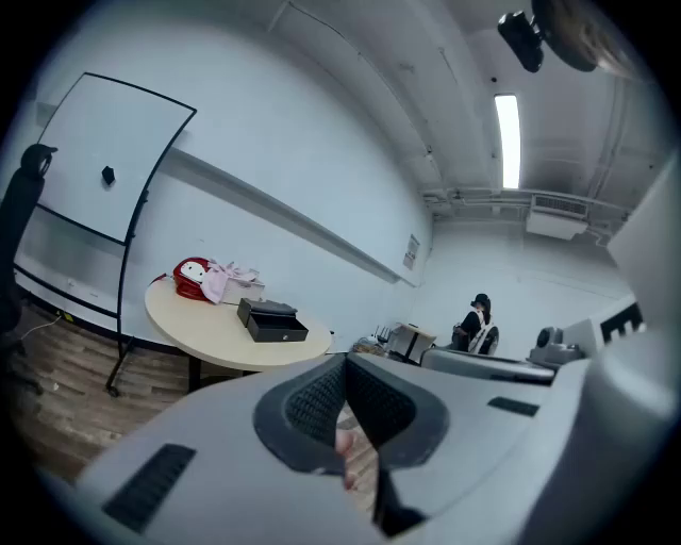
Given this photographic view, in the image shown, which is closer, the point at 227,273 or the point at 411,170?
the point at 227,273

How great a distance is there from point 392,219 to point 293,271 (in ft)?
4.880

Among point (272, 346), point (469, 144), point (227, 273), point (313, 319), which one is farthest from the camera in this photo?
point (469, 144)

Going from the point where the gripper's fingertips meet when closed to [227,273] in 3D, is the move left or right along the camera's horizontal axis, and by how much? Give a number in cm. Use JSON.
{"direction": "left", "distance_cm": 59.3}

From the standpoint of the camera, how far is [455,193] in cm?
213.5

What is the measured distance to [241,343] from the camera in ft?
1.489

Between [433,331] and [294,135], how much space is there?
10.935ft

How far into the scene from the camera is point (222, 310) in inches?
24.47

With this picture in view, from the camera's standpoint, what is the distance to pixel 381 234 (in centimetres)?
200.0

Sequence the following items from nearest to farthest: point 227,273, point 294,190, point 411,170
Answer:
point 227,273 → point 294,190 → point 411,170

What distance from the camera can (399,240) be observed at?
2.301 metres

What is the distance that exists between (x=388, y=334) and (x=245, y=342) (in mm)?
2721

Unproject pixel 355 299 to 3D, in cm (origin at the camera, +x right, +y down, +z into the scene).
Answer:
(17.5, 35.5, 212.6)

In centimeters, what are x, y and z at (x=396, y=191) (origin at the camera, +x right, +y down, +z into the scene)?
(75.4, -116.1, 205.8)

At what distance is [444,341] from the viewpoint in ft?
7.749

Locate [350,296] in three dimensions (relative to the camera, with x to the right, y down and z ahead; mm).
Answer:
(100, 300, 2047)

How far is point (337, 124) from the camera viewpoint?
4.183 ft

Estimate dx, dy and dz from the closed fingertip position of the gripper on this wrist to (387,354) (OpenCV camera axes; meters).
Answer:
(0.746, 1.322, 2.362)

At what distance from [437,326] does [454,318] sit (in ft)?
1.067

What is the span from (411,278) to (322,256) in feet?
6.002

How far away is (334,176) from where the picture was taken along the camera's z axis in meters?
1.394

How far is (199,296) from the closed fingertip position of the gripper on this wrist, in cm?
81.5

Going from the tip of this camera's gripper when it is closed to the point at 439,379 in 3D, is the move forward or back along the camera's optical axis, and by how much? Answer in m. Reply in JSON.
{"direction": "back", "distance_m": 0.049}

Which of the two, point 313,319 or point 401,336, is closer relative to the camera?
point 313,319

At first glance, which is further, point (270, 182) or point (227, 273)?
point (270, 182)

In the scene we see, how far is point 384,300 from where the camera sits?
2571 mm

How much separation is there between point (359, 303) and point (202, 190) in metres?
2.080
